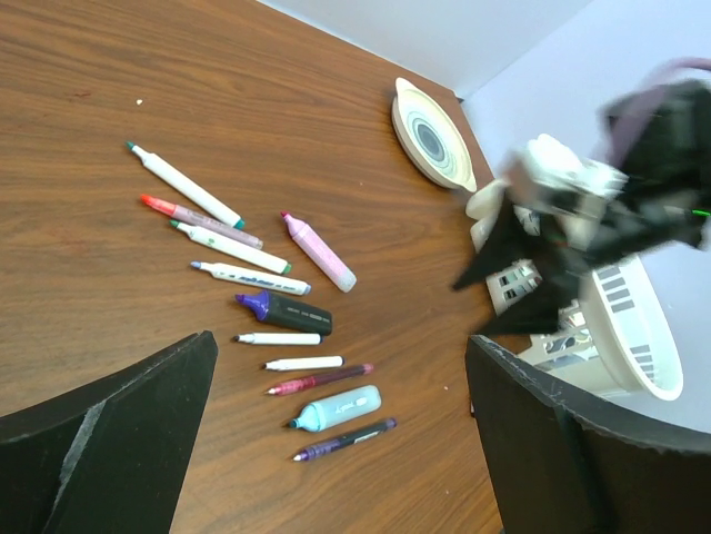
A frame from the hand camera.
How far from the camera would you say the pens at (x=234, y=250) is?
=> It's about 369mm away.
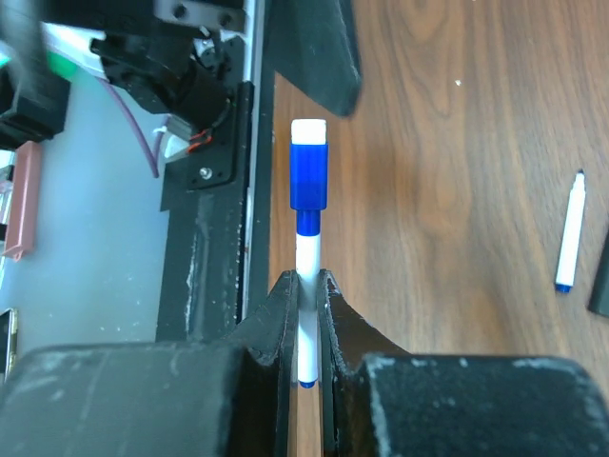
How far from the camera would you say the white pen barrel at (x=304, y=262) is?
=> It's about 136mm away.
